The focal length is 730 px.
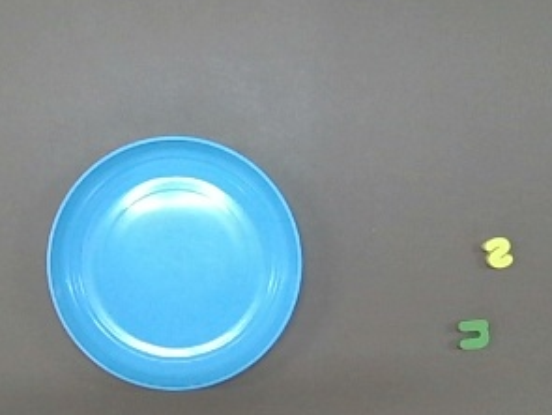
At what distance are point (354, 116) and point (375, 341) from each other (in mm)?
182

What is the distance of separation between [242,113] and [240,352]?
0.19 m

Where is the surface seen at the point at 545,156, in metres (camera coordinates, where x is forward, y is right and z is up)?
(0.611, 0.216, 0.041)

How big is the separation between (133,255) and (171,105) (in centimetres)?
12.4

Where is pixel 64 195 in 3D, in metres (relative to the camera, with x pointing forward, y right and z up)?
(0.574, -0.171, 0.010)

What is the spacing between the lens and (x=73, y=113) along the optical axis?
0.57 metres

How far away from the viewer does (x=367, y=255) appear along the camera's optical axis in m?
0.60

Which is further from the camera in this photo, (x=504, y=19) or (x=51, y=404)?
(x=504, y=19)

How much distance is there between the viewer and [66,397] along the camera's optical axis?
1.871 ft

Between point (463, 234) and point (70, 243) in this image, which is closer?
point (70, 243)

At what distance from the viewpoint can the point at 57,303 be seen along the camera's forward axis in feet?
1.80

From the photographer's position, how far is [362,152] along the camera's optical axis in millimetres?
597

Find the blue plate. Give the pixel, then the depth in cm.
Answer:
[174,266], 57.4 cm

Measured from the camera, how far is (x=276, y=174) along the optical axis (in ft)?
1.94

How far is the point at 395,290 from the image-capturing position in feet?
1.96

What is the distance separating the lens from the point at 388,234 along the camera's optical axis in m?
0.60

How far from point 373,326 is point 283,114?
7.30 inches
